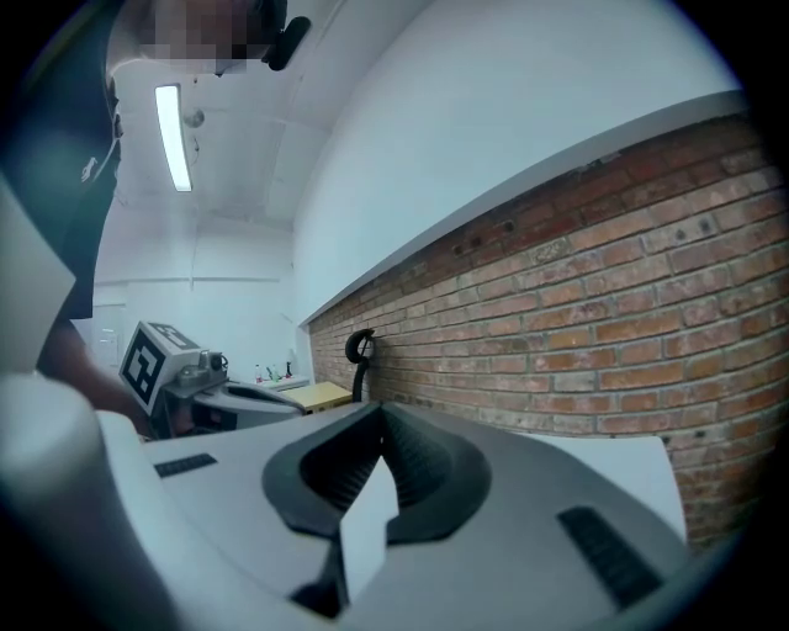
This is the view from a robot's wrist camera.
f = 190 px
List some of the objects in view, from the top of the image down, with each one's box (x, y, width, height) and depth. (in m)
1. black office chair: [345, 329, 30, 73]; 0.910 m
2. light wooden desk: [286, 382, 65, 31]; 1.186 m

